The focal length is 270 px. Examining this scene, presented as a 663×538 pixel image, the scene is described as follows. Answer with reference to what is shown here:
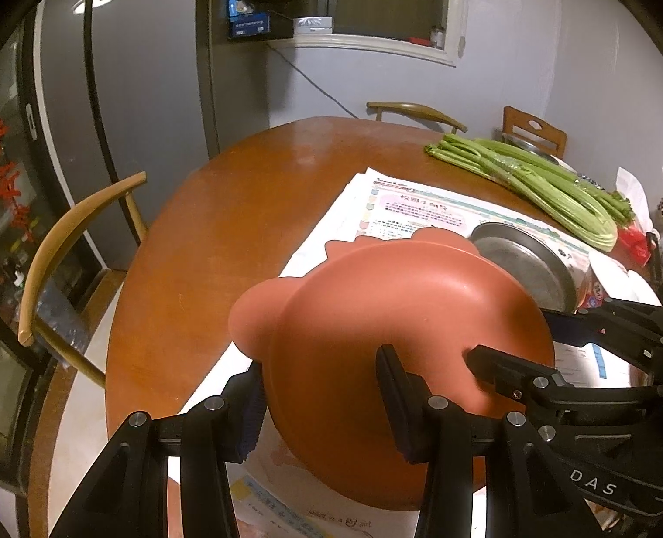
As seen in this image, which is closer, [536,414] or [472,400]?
[536,414]

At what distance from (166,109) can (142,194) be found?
382 mm

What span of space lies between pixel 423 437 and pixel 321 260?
17.6 cm

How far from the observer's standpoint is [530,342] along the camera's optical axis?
0.121 metres

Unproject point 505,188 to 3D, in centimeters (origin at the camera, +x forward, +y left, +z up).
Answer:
(40.3, -31.7, 15.0)

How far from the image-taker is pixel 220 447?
60mm

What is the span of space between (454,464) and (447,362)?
8.8 centimetres

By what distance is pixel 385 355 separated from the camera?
4.31 inches

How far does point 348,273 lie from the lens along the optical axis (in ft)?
0.481

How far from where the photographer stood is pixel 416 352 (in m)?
0.134

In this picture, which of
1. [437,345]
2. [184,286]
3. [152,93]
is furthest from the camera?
[152,93]

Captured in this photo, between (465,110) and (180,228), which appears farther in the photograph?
(465,110)

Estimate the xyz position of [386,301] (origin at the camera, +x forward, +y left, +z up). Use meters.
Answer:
(0.151, -0.032, -0.018)

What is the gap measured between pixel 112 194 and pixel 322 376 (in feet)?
2.085

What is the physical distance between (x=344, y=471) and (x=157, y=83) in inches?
37.37

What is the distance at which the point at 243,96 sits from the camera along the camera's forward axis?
2.895 feet

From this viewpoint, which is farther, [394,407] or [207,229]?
[207,229]

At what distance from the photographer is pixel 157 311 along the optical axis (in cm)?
18.1

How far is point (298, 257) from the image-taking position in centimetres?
23.0

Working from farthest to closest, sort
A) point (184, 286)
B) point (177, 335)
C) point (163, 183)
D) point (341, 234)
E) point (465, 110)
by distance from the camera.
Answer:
point (465, 110) → point (163, 183) → point (341, 234) → point (184, 286) → point (177, 335)

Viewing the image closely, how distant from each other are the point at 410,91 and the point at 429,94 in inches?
3.86

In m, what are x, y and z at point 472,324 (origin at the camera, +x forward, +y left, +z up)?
(0.145, -0.086, -0.033)

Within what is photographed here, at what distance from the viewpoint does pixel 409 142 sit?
1.685 ft
